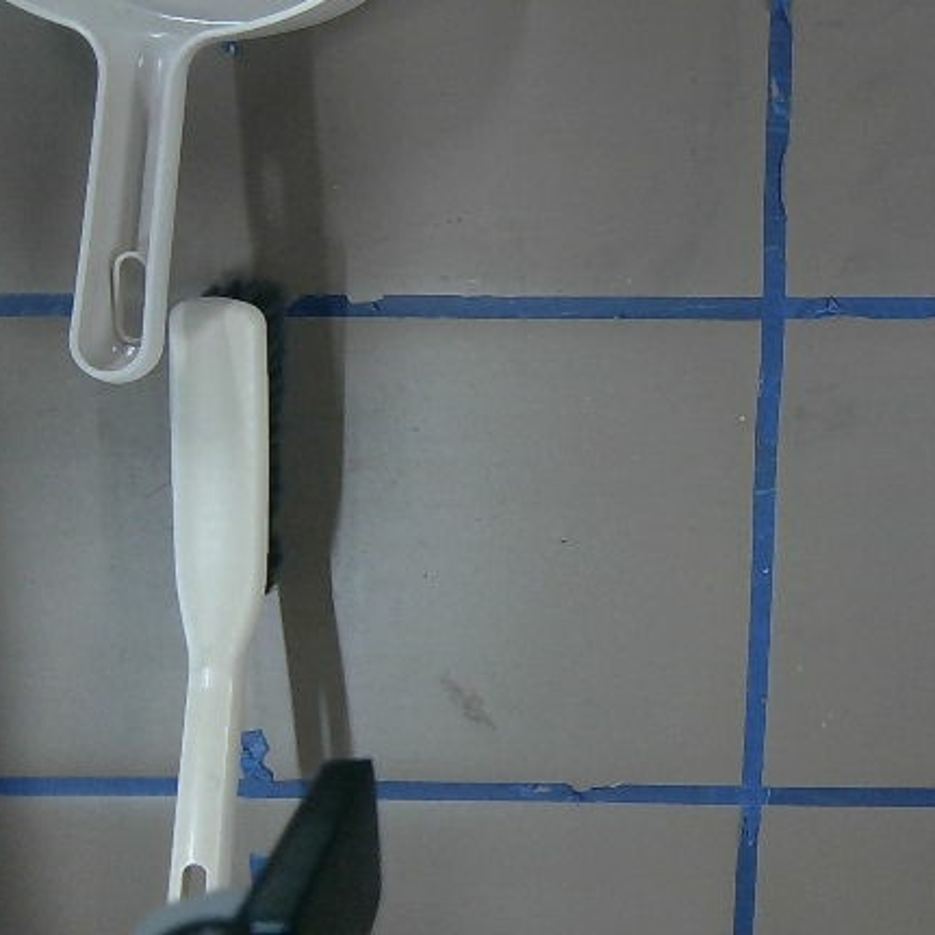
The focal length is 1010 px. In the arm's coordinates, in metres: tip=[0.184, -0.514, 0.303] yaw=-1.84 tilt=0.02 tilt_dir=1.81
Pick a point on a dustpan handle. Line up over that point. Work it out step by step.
Dustpan handle: at (142, 98)
Spot straight below the gripper: (643, 458)
Gap right in the picture ≈ -0.186 m
Gap up in the picture ≈ 0.151 m
Picture right, in the arm's axes = (cos(yaw), sin(yaw)) = (cos(-1.84), sin(-1.84)) = (-0.266, -0.964)
Picture up, in the arm's axes = (-sin(yaw), cos(yaw)) = (0.964, -0.266)
Move = gap right · picture right + gap up · picture up = -0.186 · (-0.266, -0.964) + 0.151 · (0.964, -0.266) = (0.195, 0.139) m
New position = tip + move = (0.184, -0.514) + (0.195, 0.139) = (0.379, -0.375) m
Length of the move = √(0.195² + 0.139²) = 0.239 m
Already lined up (within 0.02 m)? 0.239 ≥ 0.02, so no
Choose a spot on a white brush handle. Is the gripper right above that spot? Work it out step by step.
White brush handle: at (218, 369)
Spot straight below the gripper: (643, 458)
Gap right in the picture ≈ -0.171 m
Gap up in the picture ≈ 0.048 m
Picture right, in the arm's axes = (cos(yaw), sin(yaw)) = (cos(-1.84), sin(-1.84)) = (-0.266, -0.964)
Picture up, in the arm's axes = (-sin(yaw), cos(yaw)) = (0.964, -0.266)
Move = gap right · picture right + gap up · picture up = -0.171 · (-0.266, -0.964) + 0.048 · (0.964, -0.266) = (0.092, 0.152) m
New position = tip + move = (0.184, -0.514) + (0.092, 0.152) = (0.276, -0.362) m
Length of the move = √(0.092² + 0.152²) = 0.178 m
Lined up (within 0.02 m)? 0.178 ≥ 0.02, so no
